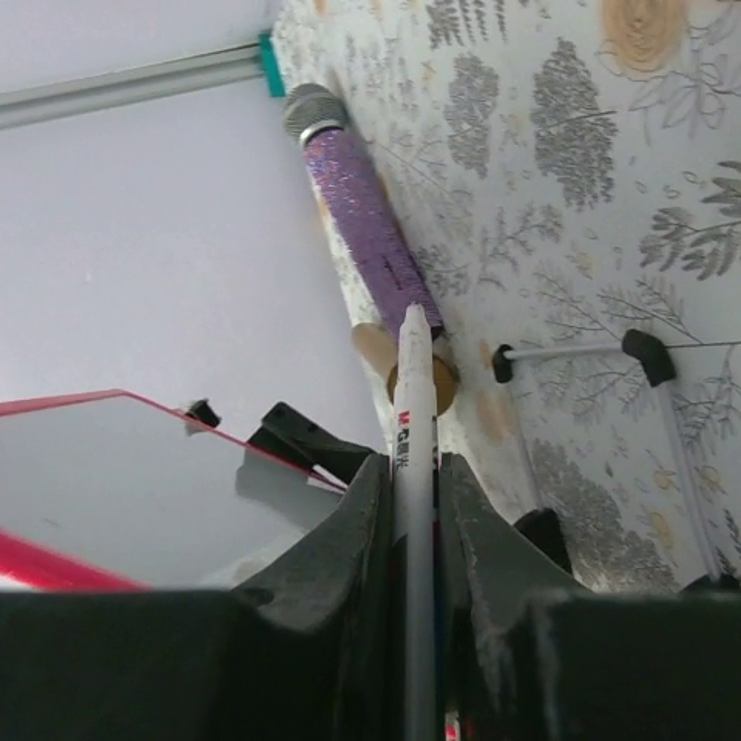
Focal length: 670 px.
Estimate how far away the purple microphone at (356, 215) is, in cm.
50.0
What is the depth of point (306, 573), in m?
0.079
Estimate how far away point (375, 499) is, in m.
0.109
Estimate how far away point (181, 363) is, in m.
0.832
